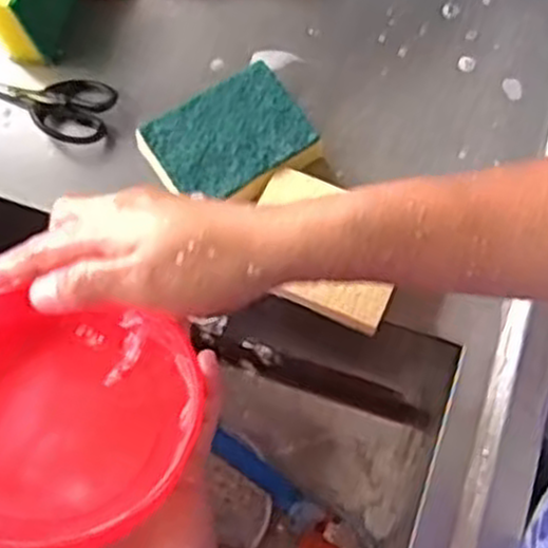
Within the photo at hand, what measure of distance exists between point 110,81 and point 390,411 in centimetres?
43.3

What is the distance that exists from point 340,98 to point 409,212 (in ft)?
0.756

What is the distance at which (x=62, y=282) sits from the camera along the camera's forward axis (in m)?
0.375

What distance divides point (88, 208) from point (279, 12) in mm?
259

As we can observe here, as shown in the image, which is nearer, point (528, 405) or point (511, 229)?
point (511, 229)

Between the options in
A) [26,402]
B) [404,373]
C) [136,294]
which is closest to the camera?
[136,294]

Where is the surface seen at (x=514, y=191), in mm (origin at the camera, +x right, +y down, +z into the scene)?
(111, -38, 370)

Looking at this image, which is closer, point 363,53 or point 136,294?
point 136,294

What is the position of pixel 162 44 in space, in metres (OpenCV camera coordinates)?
(-0.081, -0.167, 0.599)

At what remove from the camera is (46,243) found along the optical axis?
39.9 centimetres

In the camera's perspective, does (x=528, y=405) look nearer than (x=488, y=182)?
No

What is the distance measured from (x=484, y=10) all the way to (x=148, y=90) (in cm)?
25.3

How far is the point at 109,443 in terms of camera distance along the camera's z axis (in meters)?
0.395

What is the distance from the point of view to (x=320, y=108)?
573mm

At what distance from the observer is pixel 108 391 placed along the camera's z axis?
40.6 cm

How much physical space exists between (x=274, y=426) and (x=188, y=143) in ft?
1.277

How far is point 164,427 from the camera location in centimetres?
40.0

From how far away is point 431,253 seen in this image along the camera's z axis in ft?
1.230

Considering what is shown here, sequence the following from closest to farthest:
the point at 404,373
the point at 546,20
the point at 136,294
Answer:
the point at 136,294, the point at 546,20, the point at 404,373

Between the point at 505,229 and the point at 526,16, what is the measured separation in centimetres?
28.5

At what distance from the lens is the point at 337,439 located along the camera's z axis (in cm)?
83.9

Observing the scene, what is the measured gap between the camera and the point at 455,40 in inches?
22.96

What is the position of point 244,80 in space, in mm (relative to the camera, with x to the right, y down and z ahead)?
(-19, -129, 547)
